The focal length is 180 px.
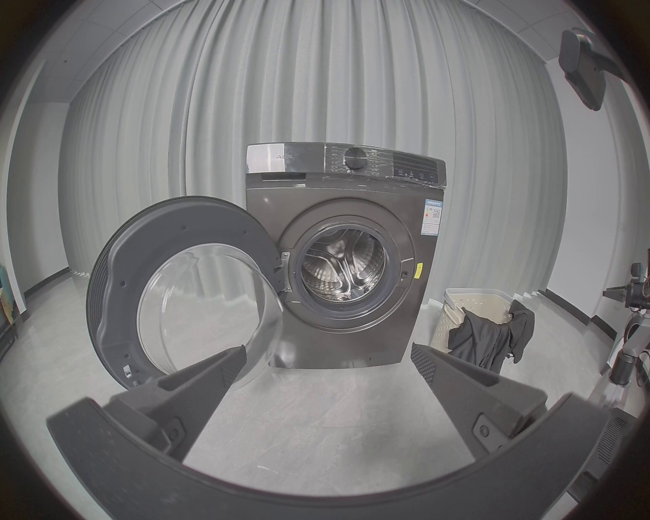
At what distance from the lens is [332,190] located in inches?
17.74

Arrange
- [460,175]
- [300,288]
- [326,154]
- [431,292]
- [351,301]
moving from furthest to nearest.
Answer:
[431,292]
[460,175]
[351,301]
[300,288]
[326,154]

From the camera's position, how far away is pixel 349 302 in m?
0.647

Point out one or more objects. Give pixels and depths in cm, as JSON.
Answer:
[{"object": "machine", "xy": [346, 251], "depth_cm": 59.6}]

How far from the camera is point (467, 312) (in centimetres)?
49.9

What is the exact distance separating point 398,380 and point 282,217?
0.788m

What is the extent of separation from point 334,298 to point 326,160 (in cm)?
46.5

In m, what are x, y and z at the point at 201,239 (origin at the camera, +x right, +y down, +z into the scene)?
(-0.217, -0.035, 0.270)

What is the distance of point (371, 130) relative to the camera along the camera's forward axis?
833 mm

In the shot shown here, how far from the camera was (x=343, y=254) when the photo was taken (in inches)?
23.68

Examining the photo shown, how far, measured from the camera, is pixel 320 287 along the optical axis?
64.0cm

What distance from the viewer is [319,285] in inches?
25.10

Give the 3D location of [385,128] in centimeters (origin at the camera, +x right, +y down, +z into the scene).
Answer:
(32.2, -70.5, 78.2)

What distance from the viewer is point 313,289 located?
0.637 meters

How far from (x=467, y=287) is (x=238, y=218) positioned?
1.518 m

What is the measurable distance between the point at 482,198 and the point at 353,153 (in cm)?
113.9

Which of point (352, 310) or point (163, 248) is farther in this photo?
point (352, 310)

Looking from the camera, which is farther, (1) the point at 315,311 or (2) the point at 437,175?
(1) the point at 315,311
